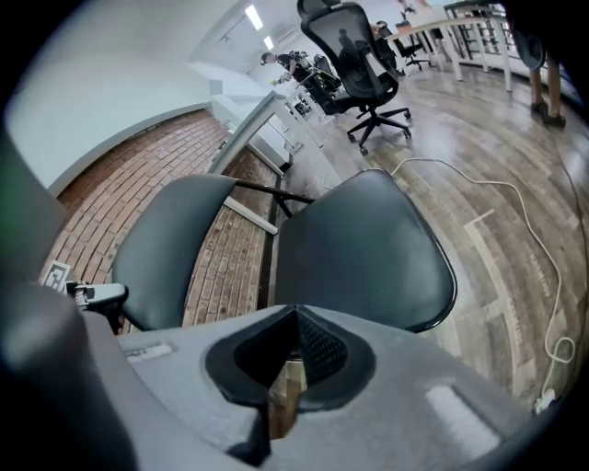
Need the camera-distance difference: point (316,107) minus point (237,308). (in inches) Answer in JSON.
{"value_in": 55.8}
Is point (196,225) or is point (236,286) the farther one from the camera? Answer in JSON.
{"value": "point (236,286)"}
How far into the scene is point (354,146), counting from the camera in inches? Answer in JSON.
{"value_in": 44.8}
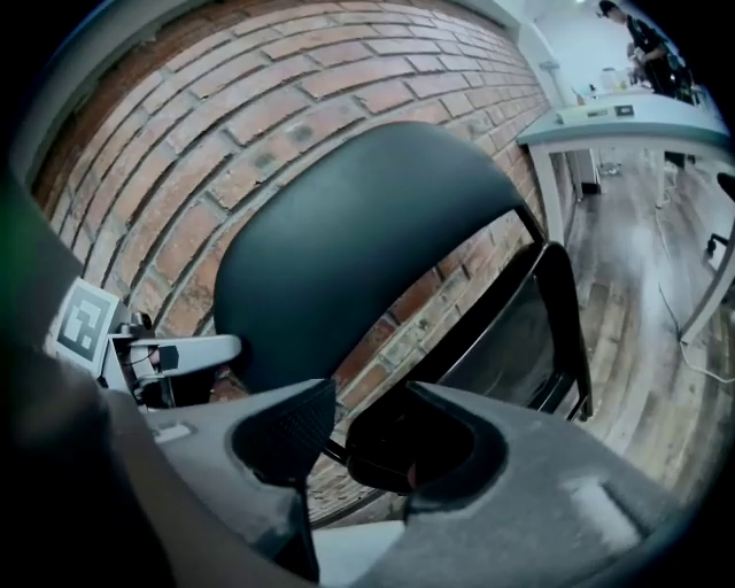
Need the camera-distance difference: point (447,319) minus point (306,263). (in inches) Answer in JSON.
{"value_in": 7.5}
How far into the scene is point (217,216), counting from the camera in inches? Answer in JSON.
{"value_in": 6.1}
